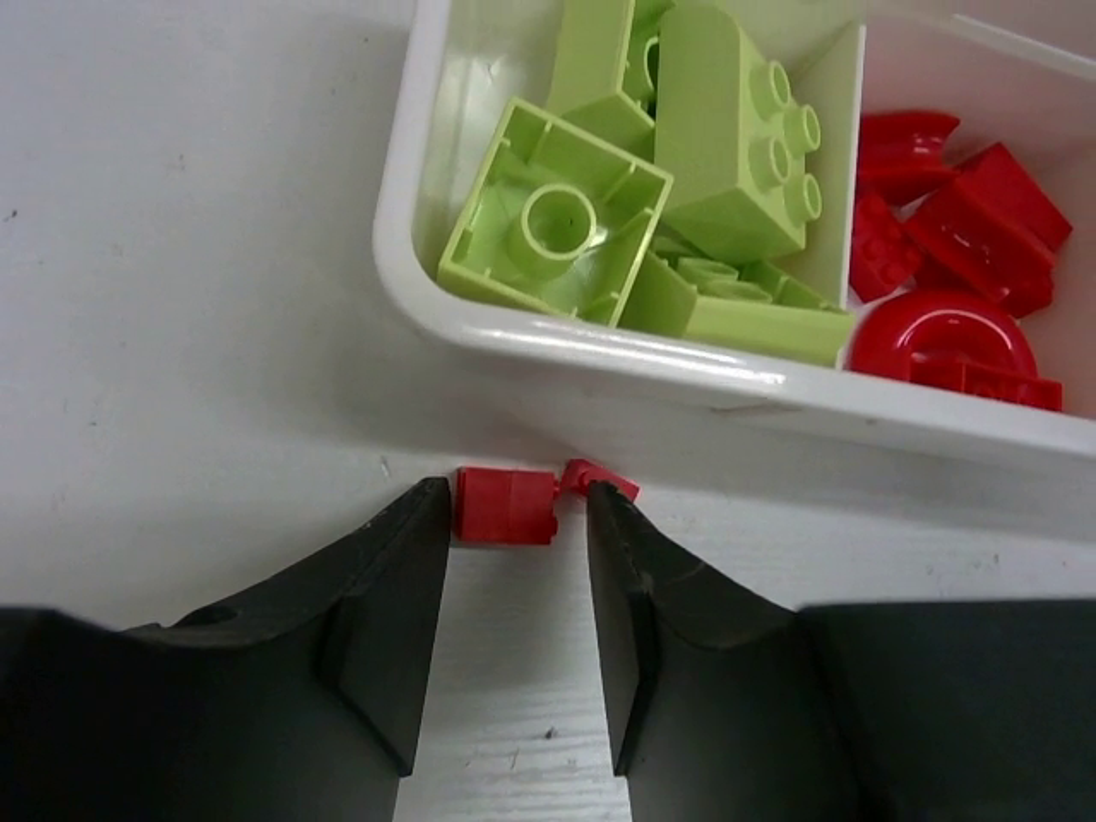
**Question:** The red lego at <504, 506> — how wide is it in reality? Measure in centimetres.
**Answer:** About 2.1 cm across.

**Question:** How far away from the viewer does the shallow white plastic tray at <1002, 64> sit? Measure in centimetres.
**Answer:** Estimated at 15.1 cm.

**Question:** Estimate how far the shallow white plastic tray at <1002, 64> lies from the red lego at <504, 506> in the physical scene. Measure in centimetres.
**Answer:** About 15.1 cm.

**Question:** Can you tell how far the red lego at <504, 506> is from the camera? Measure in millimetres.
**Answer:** Around 144 mm.

